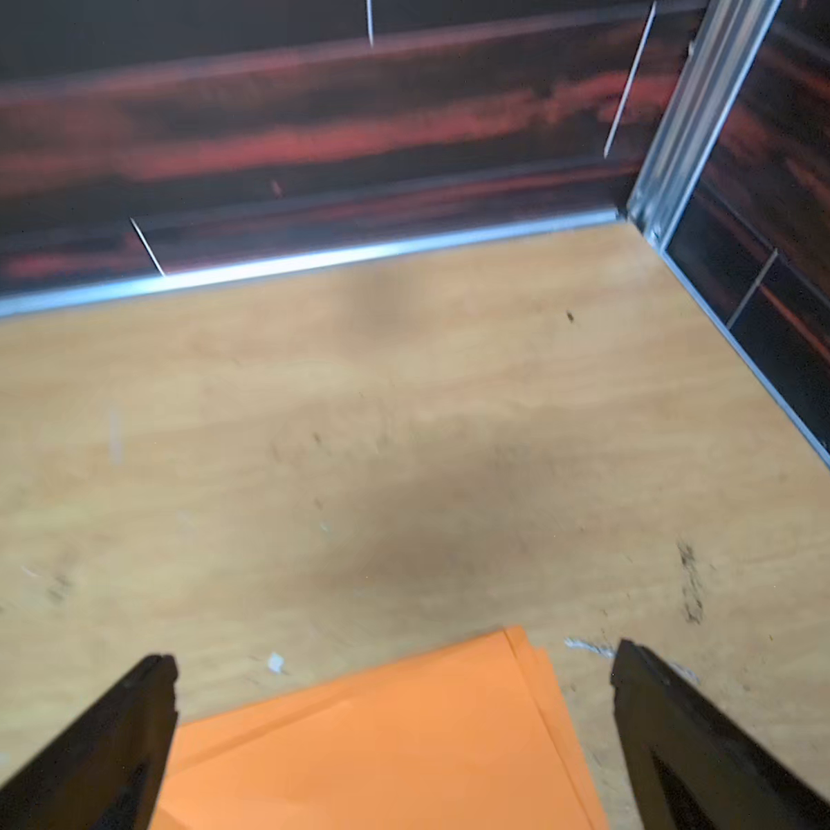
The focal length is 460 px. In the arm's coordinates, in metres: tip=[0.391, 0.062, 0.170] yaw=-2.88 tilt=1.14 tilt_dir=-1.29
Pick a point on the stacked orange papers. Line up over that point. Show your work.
Stacked orange papers: pixel (380, 748)
Spot straight below the gripper: (400, 754)
Gap right in the image ≈ -0.010 m
Gap up in the image ≈ 0.002 m
Image right, in the arm's axes = (cos(yaw), sin(yaw)) = (cos(-2.88), sin(-2.88)) = (-0.966, -0.259)
Image up, in the arm's axes = (-sin(yaw), cos(yaw)) = (0.259, -0.966)
Move = gap right × image right + gap up × image up = -0.010 × (-0.966, -0.259) + 0.002 × (0.259, -0.966) = (0.010, 0.001) m
Target = tip + move = (0.391, 0.062) + (0.010, 0.001) = (0.401, 0.063) m
Distance to move = √(0.010² + 0.001²) = 0.010 m
Lined up to begin with (within 0.02 m)? 0.010 < 0.02, so yes
